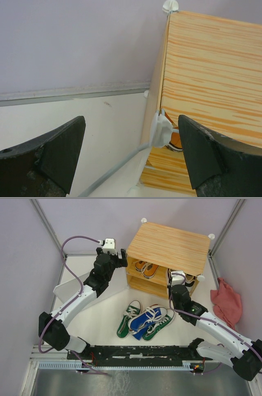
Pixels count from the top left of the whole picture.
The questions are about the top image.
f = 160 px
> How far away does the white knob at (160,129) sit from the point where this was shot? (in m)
0.156 meters.
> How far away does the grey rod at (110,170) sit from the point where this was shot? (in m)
0.423 meters.
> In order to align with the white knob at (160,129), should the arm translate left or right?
Right.
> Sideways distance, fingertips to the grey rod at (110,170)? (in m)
0.058 meters to the left.
